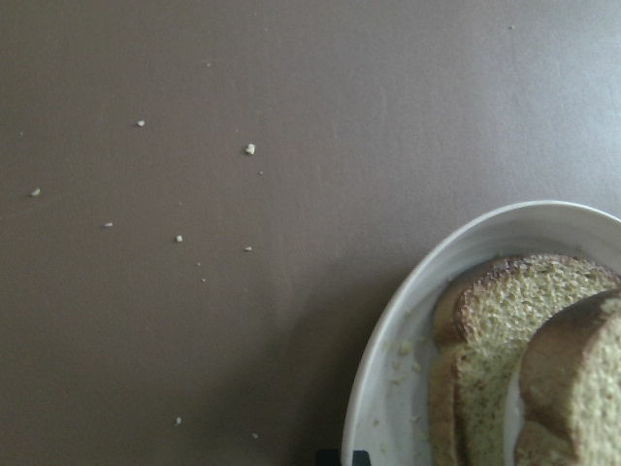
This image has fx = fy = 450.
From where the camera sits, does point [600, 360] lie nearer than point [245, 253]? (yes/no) yes
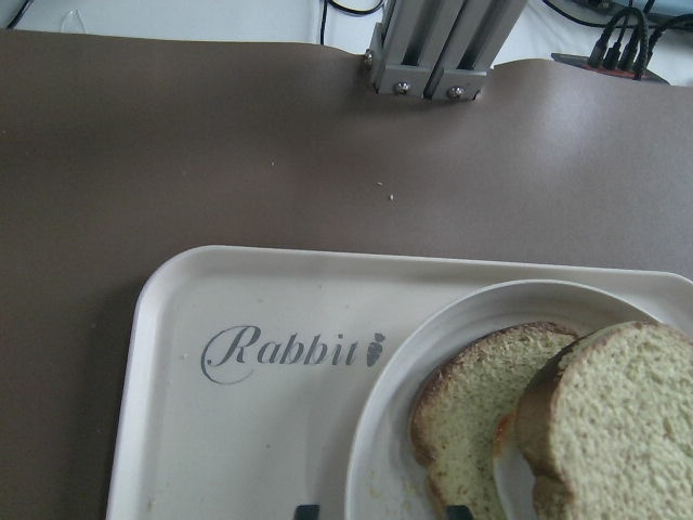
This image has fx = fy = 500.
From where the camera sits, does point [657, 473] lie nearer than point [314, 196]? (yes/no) yes
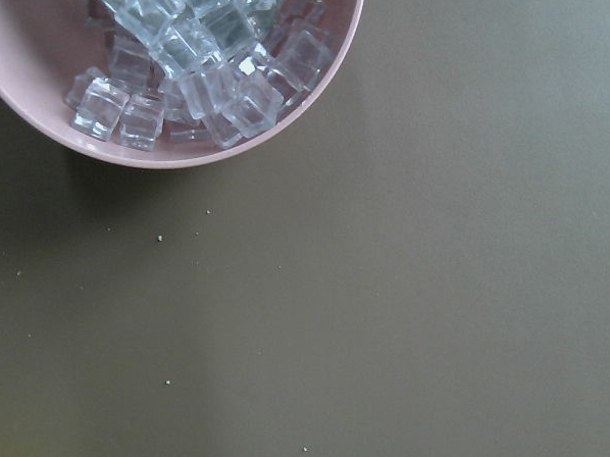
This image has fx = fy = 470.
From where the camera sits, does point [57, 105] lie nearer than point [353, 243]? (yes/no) yes
